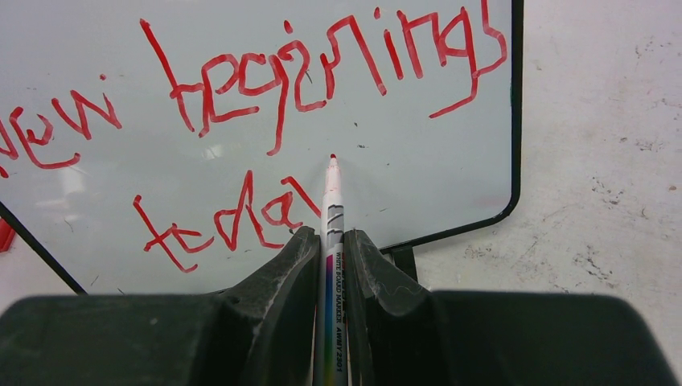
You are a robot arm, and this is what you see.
<question>Is the spot at pixel (80, 82) less than 0.38m out from the lens? True or false?</question>
<answer>true</answer>
<question>Is the spot at pixel (187, 26) less than 0.3m out from the lens? True or false?</question>
<answer>true</answer>
<question>Is the spot at pixel (344, 342) less than 0.06m out from the lens? True or false?</question>
<answer>false</answer>
